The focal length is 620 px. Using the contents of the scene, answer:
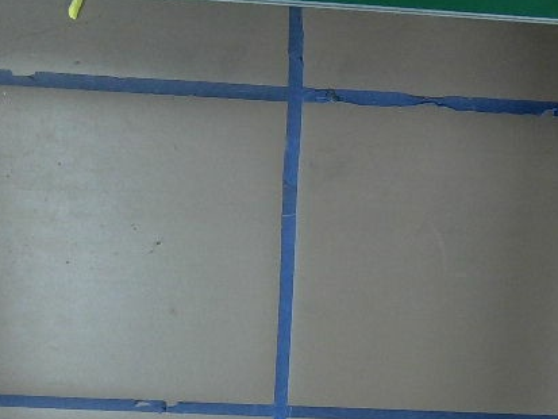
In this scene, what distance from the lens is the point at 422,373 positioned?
18.38 inches

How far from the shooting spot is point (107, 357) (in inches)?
18.87

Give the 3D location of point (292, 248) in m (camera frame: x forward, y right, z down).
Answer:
(0.456, 0.010, 0.028)

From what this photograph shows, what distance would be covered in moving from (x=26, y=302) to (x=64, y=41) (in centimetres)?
18.8

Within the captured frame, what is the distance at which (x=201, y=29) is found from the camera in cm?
43.4

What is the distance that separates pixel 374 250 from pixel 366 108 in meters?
0.102

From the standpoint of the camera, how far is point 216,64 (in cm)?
43.7

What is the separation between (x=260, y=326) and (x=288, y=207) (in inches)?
3.67

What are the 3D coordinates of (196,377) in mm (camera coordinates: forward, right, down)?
(478, -63, 129)

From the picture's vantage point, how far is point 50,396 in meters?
0.488

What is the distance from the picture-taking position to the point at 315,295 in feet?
1.513

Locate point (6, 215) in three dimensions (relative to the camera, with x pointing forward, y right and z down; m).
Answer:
(0.465, -0.192, 0.005)

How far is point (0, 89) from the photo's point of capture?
0.449m

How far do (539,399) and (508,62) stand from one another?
0.844ft

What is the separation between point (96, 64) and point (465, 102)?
25.2 cm

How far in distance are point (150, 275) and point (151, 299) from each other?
1.9 cm

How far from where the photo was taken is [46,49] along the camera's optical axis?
44.2cm

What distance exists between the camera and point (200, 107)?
443 millimetres
